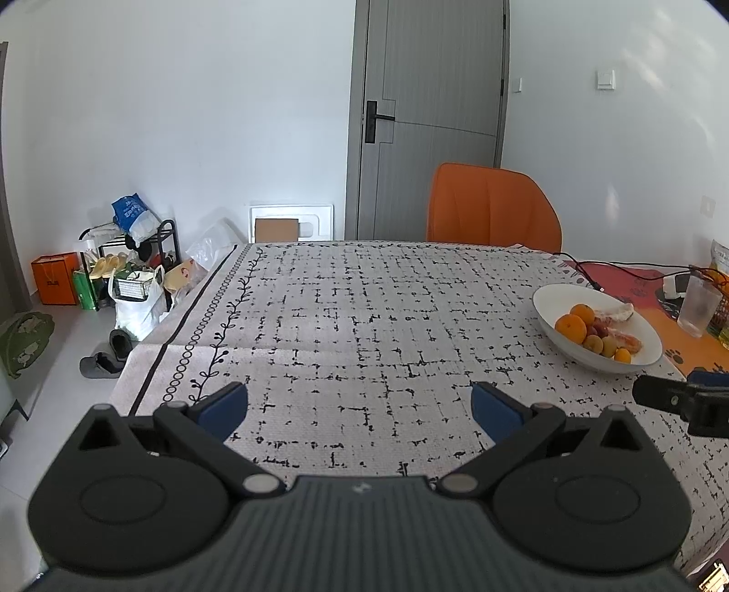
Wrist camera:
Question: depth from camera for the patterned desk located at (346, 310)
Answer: I'd estimate 0.415m.

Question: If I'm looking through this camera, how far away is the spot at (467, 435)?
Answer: Looks like 0.256m.

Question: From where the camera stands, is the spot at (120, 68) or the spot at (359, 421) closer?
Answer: The spot at (359, 421), by the look of it.

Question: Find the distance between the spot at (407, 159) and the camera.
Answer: It's roughly 1.693m from the lens.

